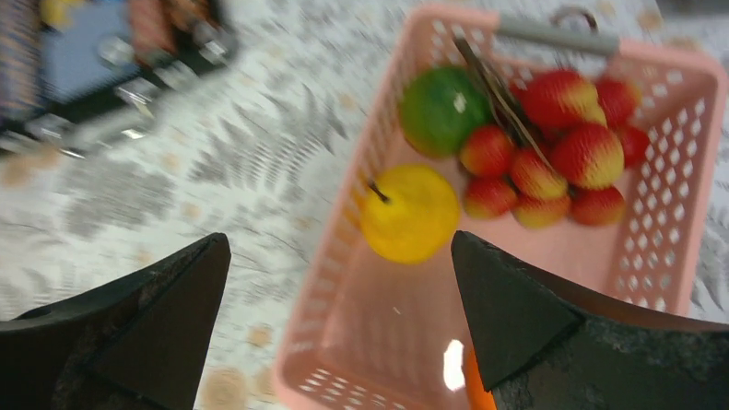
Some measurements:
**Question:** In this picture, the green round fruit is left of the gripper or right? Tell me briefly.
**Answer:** Confirmed: right.

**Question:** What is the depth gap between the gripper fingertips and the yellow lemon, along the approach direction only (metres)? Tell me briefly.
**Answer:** That'd be 0.07 m.

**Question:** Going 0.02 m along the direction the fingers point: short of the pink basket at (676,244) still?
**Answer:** yep

